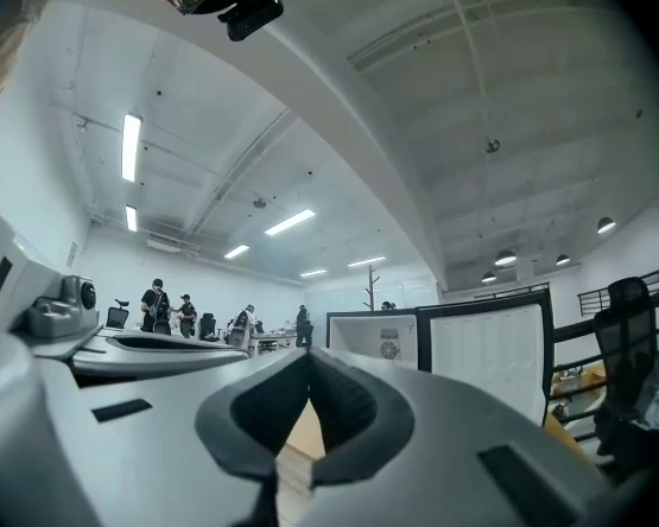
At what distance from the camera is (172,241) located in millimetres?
3794

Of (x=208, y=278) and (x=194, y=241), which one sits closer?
(x=194, y=241)

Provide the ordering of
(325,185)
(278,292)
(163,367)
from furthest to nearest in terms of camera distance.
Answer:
(278,292)
(325,185)
(163,367)

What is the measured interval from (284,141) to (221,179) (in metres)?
1.243

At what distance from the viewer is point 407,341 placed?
2.361ft

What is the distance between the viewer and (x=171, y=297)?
12.692ft

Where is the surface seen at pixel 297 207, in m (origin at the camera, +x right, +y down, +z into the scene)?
(-0.690, -1.240, 3.781)

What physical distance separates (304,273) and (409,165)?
473.7 cm

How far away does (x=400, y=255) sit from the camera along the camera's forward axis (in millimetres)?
5551

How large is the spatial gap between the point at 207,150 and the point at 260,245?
3.467 m

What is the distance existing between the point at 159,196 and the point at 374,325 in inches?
172.75

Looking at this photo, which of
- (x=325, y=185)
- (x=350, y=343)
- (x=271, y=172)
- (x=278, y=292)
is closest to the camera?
(x=350, y=343)

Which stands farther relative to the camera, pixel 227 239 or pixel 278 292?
pixel 278 292

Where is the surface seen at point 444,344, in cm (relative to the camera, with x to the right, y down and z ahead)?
(32.3, 22.3, 43.7)

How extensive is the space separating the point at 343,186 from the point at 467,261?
14.142 ft

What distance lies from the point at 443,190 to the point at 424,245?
173.4 cm

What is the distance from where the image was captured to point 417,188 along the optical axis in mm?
3057

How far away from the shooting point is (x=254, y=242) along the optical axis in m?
5.081

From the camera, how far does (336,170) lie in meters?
2.850

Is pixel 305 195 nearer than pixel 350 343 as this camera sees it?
No

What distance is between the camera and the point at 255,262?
5.671 meters

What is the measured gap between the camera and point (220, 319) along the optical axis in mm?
4702

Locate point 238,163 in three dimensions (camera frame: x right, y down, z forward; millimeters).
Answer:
(-1299, -1466, 2197)
